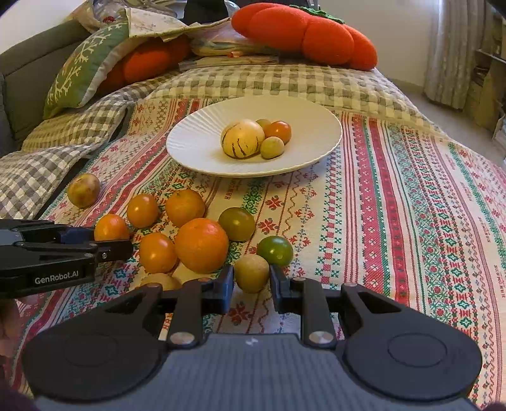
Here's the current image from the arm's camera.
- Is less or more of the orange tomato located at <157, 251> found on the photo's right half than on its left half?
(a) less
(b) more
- (a)
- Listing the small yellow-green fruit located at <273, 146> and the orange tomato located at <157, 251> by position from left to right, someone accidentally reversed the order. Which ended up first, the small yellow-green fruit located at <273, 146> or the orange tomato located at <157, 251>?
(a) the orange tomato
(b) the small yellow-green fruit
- (b)
